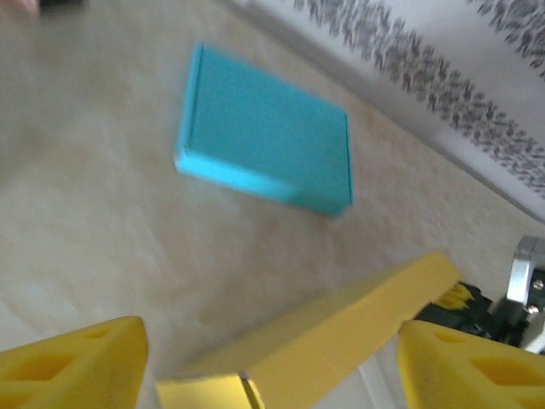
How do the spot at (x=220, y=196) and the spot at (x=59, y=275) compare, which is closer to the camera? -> It looks like the spot at (x=59, y=275) is nearer.
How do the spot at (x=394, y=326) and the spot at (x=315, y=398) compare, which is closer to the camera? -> It looks like the spot at (x=315, y=398) is nearer.
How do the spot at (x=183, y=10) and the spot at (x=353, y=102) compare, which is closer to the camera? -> It looks like the spot at (x=183, y=10) is nearer.
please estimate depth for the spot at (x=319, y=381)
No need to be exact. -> 167 millimetres or so.
